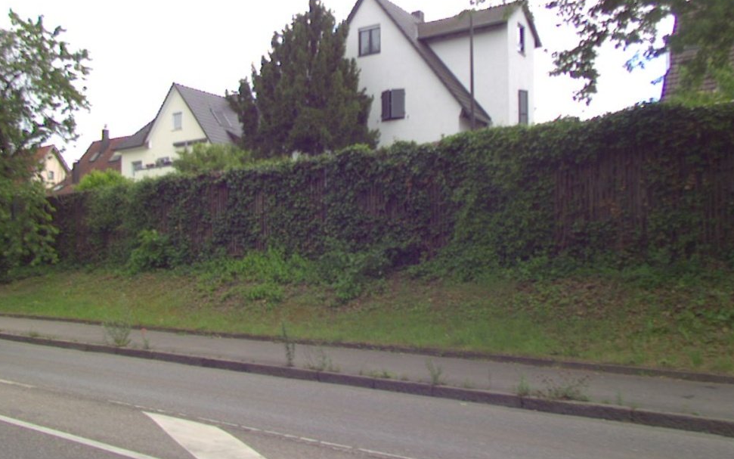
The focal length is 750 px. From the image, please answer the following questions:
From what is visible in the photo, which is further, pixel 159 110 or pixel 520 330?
pixel 159 110

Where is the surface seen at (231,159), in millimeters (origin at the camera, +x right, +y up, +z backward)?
(-6812, 3415, -37495)

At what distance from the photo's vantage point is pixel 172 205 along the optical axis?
23.1 meters

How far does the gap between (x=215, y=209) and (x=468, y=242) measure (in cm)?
855

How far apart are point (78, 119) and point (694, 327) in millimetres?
21888

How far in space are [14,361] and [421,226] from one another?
9198 mm

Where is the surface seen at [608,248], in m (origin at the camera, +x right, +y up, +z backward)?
(4.69, -0.36, -15.20)

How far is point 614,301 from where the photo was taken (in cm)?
1359

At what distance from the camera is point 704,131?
46.3 feet

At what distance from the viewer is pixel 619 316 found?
13.0 m

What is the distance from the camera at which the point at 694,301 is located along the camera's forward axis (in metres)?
12.7

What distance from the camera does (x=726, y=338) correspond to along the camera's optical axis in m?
11.6

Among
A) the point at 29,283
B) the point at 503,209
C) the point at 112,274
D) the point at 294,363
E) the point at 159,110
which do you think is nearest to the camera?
the point at 294,363

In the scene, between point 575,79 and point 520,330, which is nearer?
point 575,79

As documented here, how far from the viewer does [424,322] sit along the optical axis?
14.6m

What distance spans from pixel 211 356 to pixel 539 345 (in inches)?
218

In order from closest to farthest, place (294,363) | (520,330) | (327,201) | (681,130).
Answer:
(294,363) → (520,330) → (681,130) → (327,201)

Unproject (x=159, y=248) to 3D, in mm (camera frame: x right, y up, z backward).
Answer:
(-6340, -561, -22570)

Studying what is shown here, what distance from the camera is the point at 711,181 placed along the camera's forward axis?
14.2 m

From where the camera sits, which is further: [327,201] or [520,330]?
[327,201]

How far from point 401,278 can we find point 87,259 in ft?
45.0

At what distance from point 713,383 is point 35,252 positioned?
2069 cm

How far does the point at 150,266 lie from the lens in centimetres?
2254
